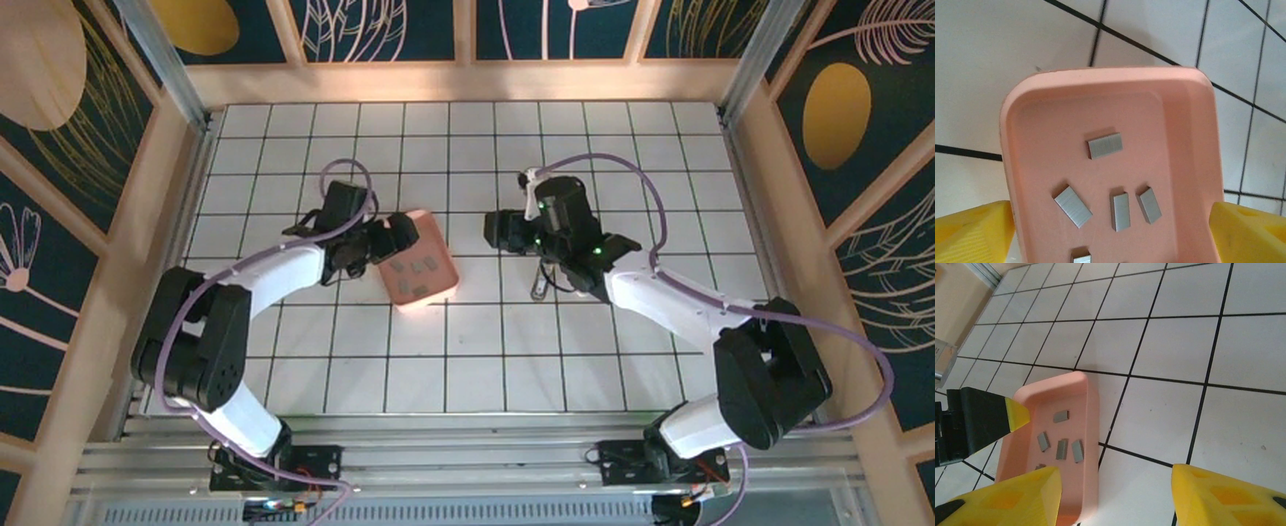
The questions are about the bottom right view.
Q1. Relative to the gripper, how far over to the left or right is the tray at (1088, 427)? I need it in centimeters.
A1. left: 2.8 centimeters

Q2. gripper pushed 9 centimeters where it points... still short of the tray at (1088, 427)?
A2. yes

